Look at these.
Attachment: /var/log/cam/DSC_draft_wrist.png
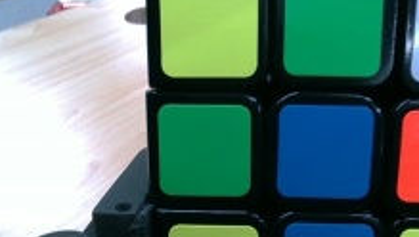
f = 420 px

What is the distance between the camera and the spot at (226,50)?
That's 3.0 in.
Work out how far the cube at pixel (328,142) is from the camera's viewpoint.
2.9 in or so.
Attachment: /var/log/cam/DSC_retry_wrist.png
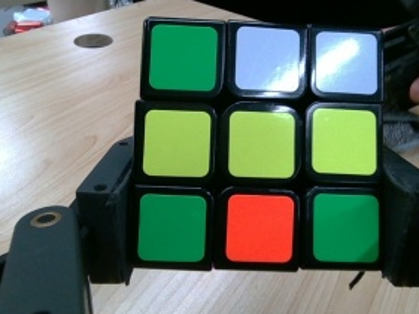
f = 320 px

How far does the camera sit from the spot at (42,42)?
16.0 in or so.
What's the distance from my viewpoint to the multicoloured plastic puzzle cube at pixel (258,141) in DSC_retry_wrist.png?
The camera is 3.2 in from the multicoloured plastic puzzle cube at pixel (258,141) in DSC_retry_wrist.png.
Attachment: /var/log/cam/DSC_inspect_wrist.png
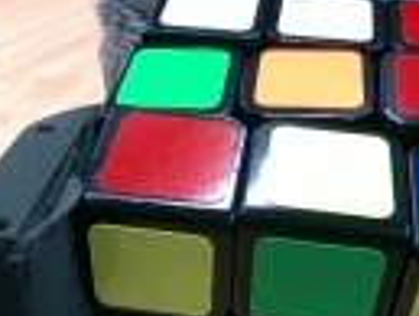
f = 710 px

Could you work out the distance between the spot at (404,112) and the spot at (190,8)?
Around 1.5 in.
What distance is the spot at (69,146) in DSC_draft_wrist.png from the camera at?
The spot at (69,146) in DSC_draft_wrist.png sits about 11.1 in away.
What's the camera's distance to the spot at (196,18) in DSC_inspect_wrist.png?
About 4.2 in.
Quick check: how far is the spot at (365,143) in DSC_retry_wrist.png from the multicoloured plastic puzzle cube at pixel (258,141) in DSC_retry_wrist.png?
I get 1.1 in.
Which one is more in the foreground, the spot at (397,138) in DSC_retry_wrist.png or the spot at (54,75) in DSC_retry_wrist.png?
It's the spot at (397,138) in DSC_retry_wrist.png.
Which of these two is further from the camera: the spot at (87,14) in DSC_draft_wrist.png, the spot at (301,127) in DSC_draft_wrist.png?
Probably the spot at (87,14) in DSC_draft_wrist.png.
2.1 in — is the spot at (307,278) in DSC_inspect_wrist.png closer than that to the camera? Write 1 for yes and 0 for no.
0
